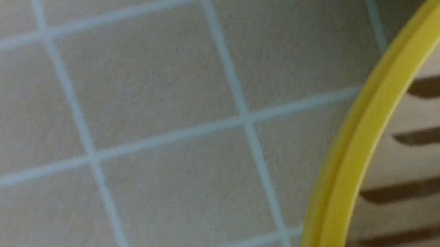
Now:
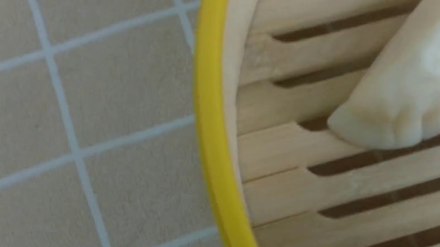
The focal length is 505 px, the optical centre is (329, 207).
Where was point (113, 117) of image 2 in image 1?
[171, 233]
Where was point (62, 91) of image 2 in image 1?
[115, 202]
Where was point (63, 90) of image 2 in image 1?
[116, 200]
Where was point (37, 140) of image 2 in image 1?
out of view
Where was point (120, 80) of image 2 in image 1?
[179, 192]
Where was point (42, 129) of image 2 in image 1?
[95, 244]
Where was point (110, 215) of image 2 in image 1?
out of view
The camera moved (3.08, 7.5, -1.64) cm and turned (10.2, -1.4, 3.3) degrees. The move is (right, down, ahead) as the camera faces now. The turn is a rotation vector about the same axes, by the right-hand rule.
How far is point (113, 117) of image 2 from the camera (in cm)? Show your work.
In image 1: (171, 233)
Lens distortion: small
Corrected for the turn = (171, 233) rotated by (-10.2, 1.4, -3.3) degrees = (185, 333)
Parallax in y = 333 − 117 = 216 px
Pixels from centre = 333 − 207 = 126 px
Depth = (focal length × move down − pixels from centre × move ahead) ÷ parallax = (505 × 7.5 − 126 × (-1.64)) ÷ 216 = (3787.5 − (-206.64)) ÷ 216 = 3994.14 ÷ 216 = 18.5 cm
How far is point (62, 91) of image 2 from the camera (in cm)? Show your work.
In image 1: (115, 202)
Lens distortion: small
Corrected for the turn = (115, 202) rotated by (-10.2, 1.4, -3.3) degrees = (129, 304)
Parallax in y = 304 − 91 = 213 px
Pixels from centre = 304 − 207 = 97 px
Depth = (focal length × move down − pixels from centre × move ahead) ÷ parallax = (505 × 7.5 − 97 × (-1.64)) ÷ 213 = (3787.5 − (-159.08)) ÷ 213 = 3946.58 ÷ 213 = 18.5 cm
